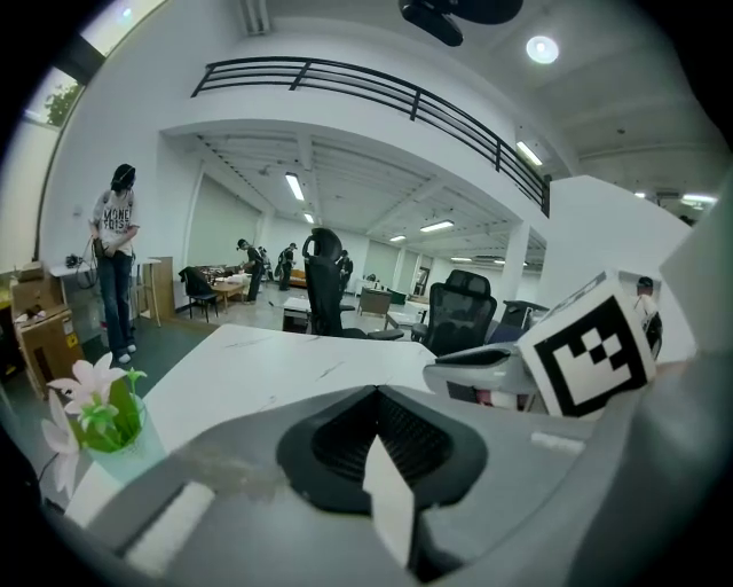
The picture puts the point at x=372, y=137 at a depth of one hundred thirty-nine centimetres.
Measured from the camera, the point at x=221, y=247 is three hundred seventeen centimetres away.
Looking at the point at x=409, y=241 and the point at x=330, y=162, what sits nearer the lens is the point at x=330, y=162.
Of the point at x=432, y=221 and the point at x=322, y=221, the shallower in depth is the point at x=432, y=221.
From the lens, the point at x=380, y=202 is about three hundred forty-two centimetres away.
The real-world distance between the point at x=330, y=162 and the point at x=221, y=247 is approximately three hundred seven centimetres.
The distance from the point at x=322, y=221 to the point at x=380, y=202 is one hundred ninety-nine centimetres.
